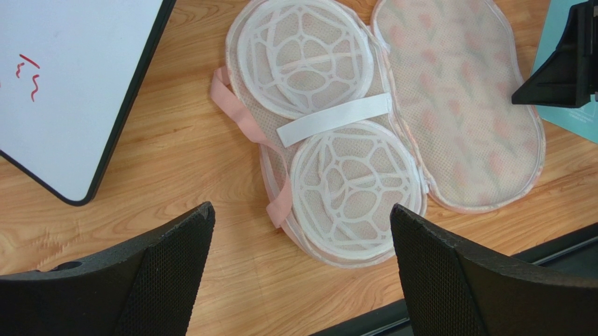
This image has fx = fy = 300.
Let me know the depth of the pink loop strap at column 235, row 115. Approximately 317 millimeters.
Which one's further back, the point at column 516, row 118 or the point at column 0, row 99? the point at column 516, row 118
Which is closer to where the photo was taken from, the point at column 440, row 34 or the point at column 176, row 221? Pretty sure it's the point at column 176, row 221.
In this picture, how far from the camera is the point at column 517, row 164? Close to 381 millimeters.
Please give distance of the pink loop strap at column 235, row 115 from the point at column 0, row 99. Close to 194 millimeters.
